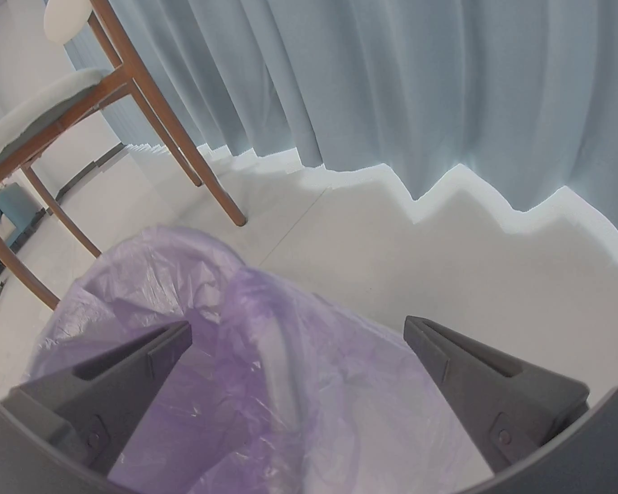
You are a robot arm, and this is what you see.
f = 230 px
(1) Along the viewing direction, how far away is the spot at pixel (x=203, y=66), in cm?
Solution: 47.6 cm.
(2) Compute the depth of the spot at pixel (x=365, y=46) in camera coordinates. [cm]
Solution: 29.3 cm.
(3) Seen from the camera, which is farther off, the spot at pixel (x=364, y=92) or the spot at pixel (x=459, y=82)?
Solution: The spot at pixel (x=364, y=92).
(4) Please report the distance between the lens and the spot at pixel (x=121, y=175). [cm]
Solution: 130.5 cm.
